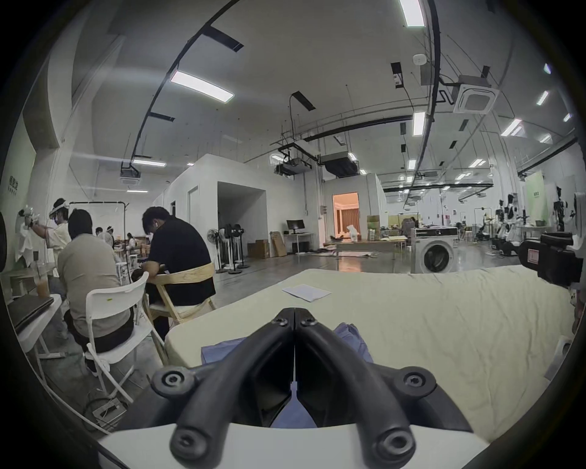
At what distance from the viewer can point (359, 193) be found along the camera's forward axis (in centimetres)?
674.2

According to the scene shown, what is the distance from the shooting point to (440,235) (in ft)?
5.230

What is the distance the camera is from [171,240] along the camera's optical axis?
0.904 meters

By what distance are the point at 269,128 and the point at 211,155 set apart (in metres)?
3.538

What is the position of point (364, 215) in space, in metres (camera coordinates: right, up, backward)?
(2.900, 0.794, -6.657)

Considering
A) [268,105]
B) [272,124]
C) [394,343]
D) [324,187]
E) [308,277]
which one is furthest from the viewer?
[324,187]

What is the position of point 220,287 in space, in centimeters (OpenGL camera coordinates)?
(-129.4, -92.8, -280.3)

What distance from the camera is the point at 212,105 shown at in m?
4.435

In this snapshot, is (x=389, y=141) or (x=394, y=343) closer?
(x=394, y=343)

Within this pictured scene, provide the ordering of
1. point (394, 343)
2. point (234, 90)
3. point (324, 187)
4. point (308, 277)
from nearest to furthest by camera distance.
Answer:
point (394, 343) → point (308, 277) → point (234, 90) → point (324, 187)

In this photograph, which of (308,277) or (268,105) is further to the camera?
(268,105)

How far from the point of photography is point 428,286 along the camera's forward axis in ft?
2.337

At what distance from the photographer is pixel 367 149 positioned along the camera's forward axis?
8.143 metres

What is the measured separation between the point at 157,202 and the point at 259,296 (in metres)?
9.838

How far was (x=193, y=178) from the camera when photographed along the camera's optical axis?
4331 mm

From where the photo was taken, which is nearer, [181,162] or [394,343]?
[394,343]

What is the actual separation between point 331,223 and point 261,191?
130.34 inches

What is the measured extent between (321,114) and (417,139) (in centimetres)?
507.7

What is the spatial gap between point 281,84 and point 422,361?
6.109 m

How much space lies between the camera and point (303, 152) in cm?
542.0

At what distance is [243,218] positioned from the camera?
6.436 m

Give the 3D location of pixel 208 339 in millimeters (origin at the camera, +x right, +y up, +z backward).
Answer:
(-269, -331, -442)

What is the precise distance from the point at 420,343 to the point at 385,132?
8.831 meters
